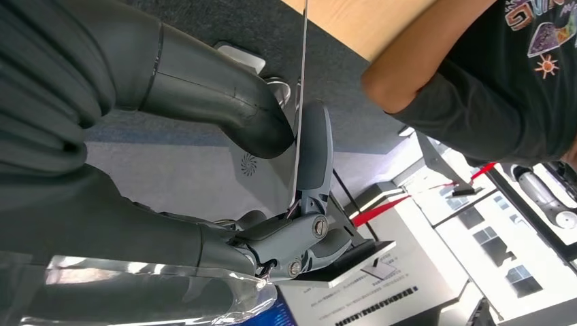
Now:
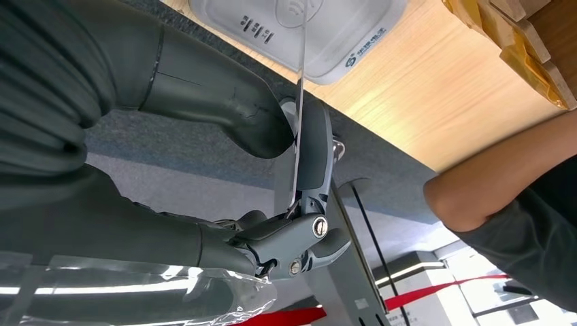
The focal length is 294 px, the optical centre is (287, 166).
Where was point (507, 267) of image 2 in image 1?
[442, 134]
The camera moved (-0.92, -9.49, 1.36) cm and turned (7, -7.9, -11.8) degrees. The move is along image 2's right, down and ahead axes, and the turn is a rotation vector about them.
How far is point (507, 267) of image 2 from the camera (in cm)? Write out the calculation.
Match in image 1: (442, 134)
Lens distortion: small
With the camera's turn undone = (442, 134) rotated by (-7, 7.9, 11.8) degrees = (498, 208)
Shift in y = 208 − 267 = -59 px
Pixels from centre = 208 − 166 = 42 px
Depth = (focal length × move down − pixels from centre × move ahead) ÷ shift = (294 × (-9.49) − 42 × 1.36) ÷ (-59) = (-2790.06 − 57.12) ÷ (-59) = -2847.18 ÷ (-59) = 48.3 cm
